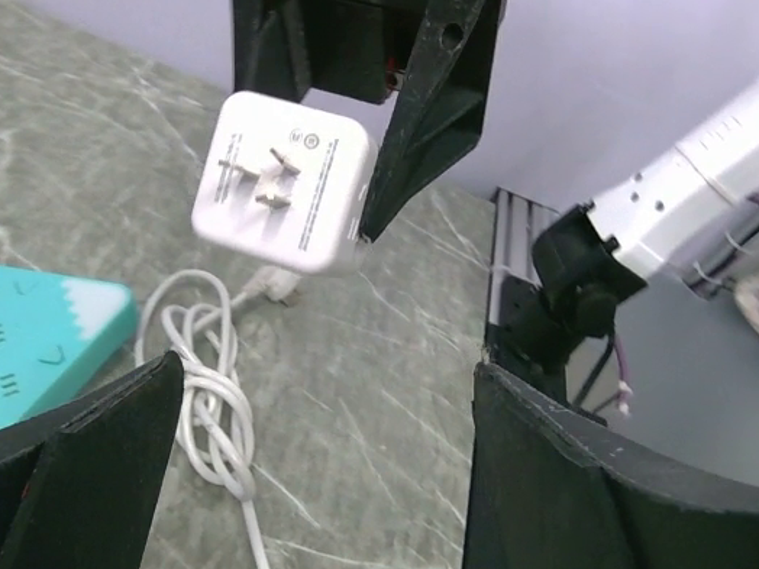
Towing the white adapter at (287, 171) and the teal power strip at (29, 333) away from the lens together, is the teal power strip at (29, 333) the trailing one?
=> No.
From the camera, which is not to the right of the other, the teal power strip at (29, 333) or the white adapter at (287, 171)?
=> The teal power strip.
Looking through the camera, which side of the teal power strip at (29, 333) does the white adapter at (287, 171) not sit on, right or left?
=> Left.
